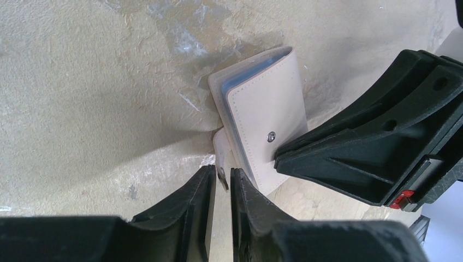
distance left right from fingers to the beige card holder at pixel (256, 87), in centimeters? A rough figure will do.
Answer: 2 centimeters right
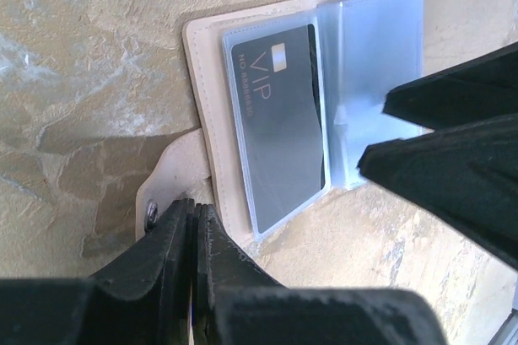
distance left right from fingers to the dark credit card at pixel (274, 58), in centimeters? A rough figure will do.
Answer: 3 centimeters right
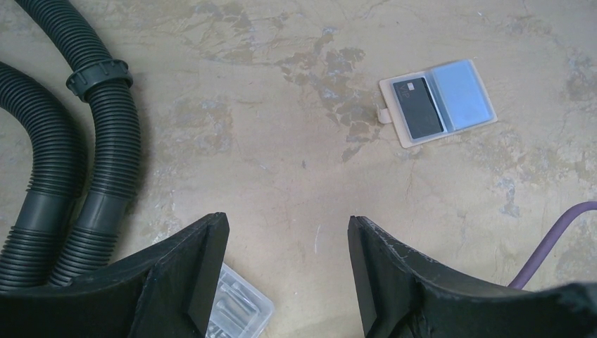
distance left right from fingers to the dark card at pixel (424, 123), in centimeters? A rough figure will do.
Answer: 18 centimeters right
